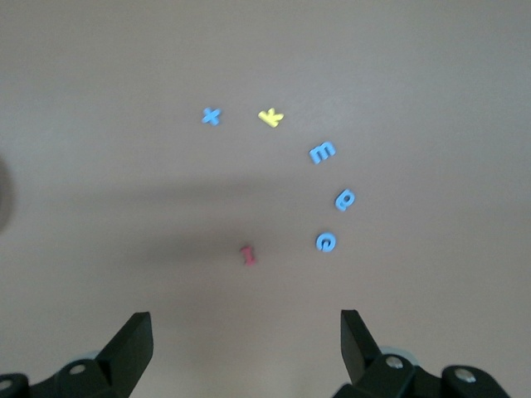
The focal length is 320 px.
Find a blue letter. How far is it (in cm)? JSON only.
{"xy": [319, 153], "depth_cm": 52.1}
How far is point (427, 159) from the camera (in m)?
0.52
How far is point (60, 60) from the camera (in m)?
0.50
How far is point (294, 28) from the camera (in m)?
0.49
